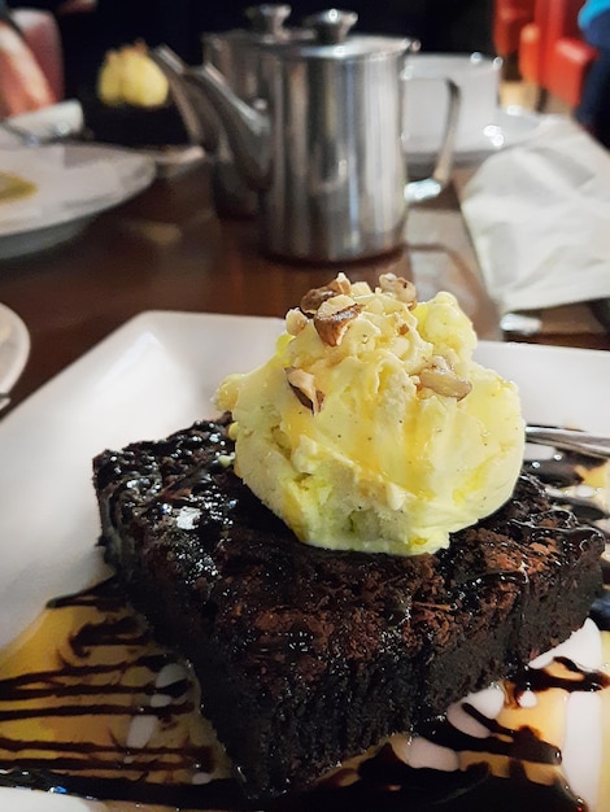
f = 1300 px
- hey which is further back, the stainless steel teapot at (326, 142) or the white saucer at (483, 139)
- The white saucer.
- Please, the length of the teapot lid at (341, 39)? (in cm)
- ~7.0 cm.
- Is the white cup at (438, 97) more than 10 cm in width?
- Nope.
